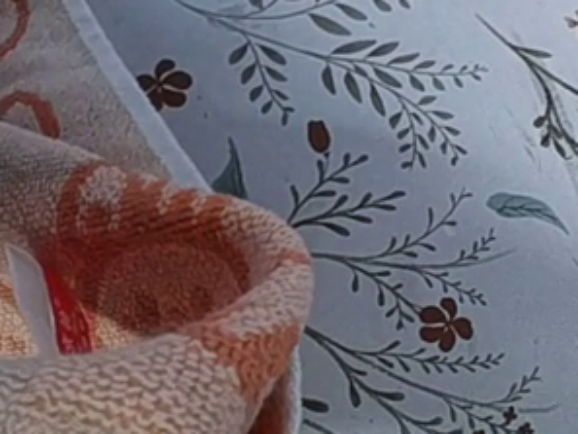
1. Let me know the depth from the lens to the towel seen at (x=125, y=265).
Around 0.136m.
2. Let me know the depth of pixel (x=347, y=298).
Around 0.176m.
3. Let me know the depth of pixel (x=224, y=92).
Around 0.188m.
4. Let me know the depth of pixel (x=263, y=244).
Around 0.121m.
